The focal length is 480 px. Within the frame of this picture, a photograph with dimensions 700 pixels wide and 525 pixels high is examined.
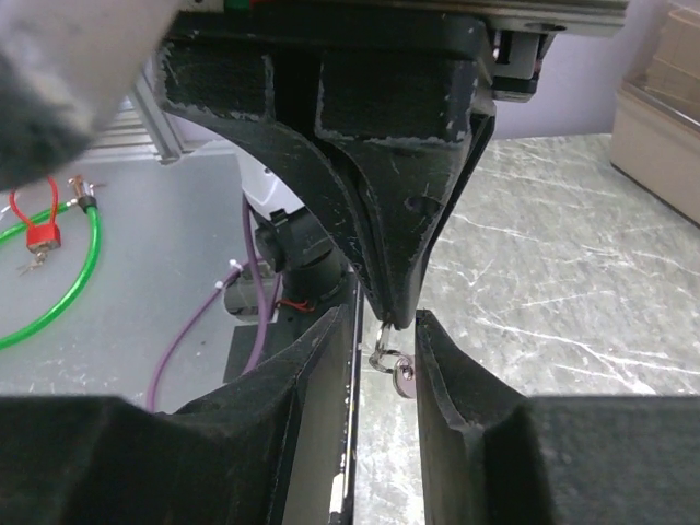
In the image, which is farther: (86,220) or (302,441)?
(86,220)

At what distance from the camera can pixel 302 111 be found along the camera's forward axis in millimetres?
79

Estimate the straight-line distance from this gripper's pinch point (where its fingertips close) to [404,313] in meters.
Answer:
0.01

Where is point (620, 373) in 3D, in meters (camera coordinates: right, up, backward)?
(0.253, -0.104, -0.419)

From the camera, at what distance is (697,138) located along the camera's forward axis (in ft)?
1.49

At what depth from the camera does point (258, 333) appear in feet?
1.61

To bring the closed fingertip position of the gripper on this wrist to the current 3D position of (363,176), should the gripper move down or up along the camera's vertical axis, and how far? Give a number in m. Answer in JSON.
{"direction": "up", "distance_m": 0.036}

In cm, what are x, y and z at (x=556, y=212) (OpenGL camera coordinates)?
(25.4, 6.1, -56.2)

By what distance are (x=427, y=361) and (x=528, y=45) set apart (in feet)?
0.24

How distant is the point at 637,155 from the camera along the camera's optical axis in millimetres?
547

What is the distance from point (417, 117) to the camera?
0.06m

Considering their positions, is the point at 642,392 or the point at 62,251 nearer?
the point at 642,392

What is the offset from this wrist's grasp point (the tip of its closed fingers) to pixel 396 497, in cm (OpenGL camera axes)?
(2.9, -17.4, -23.7)

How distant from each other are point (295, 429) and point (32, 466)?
0.05 m

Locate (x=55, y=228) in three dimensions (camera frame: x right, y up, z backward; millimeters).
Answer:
(-380, 45, -653)

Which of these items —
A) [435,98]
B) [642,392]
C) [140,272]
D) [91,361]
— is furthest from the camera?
[140,272]

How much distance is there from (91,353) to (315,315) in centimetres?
23.9

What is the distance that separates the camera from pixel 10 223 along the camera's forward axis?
0.69 m

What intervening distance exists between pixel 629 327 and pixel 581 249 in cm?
10.8

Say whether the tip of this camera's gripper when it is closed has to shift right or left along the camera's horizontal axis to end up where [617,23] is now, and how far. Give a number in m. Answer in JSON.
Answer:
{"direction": "right", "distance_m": 0.027}

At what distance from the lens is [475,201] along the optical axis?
594mm

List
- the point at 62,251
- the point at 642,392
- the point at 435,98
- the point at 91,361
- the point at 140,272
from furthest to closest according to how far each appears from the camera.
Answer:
1. the point at 62,251
2. the point at 140,272
3. the point at 91,361
4. the point at 642,392
5. the point at 435,98

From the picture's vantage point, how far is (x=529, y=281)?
50.2 centimetres

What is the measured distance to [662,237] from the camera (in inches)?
20.16

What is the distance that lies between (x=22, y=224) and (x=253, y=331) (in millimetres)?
394

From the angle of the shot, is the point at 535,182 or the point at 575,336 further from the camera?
the point at 535,182

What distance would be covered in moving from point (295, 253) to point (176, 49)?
14.00 inches
